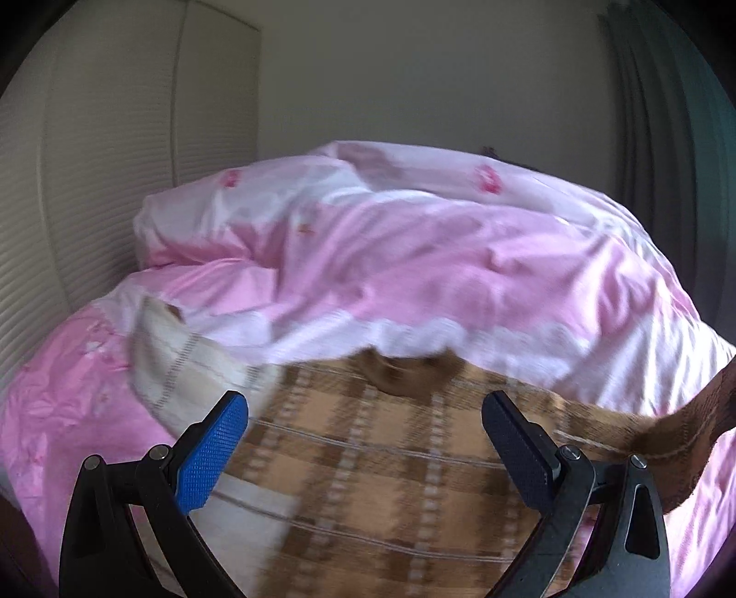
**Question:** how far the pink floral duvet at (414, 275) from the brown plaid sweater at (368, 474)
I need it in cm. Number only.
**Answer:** 26.4

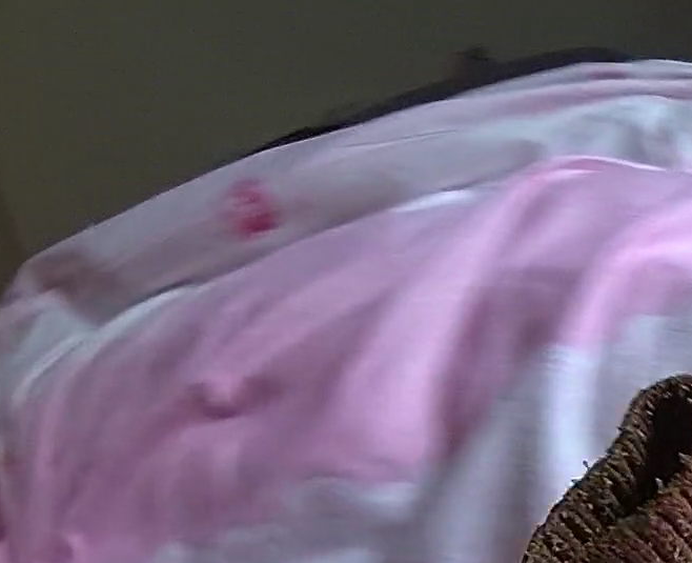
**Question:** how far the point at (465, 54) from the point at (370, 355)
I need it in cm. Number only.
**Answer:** 187.7

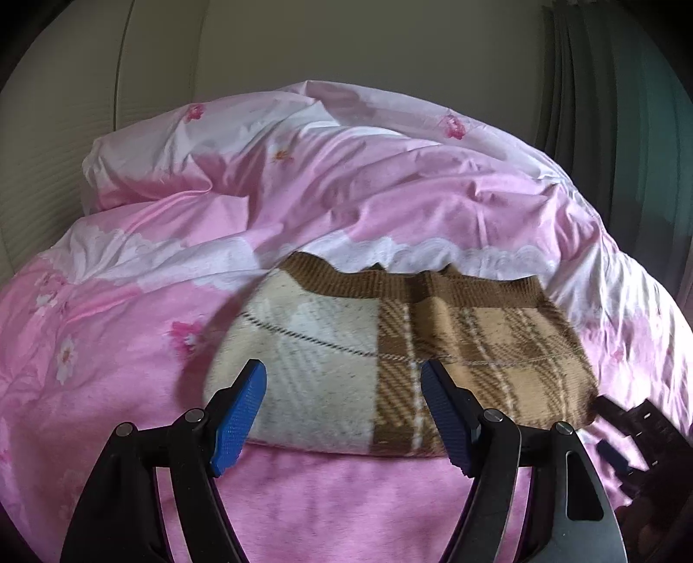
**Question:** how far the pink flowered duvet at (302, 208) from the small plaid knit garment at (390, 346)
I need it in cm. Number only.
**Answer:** 30.0

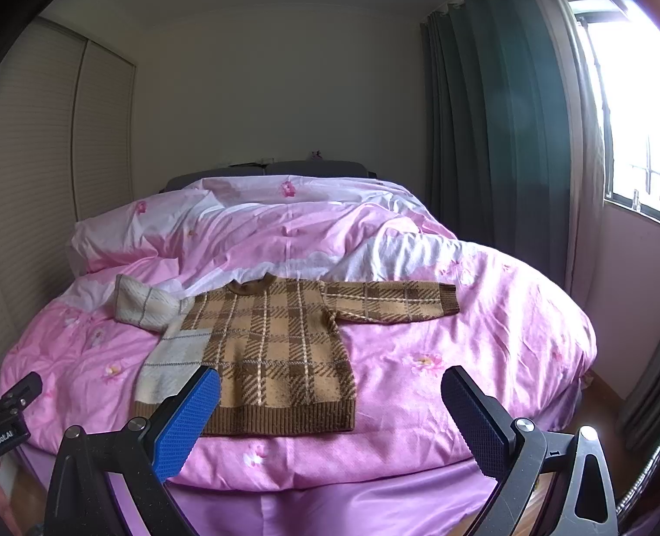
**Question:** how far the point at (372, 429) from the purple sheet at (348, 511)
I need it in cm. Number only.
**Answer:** 12.9

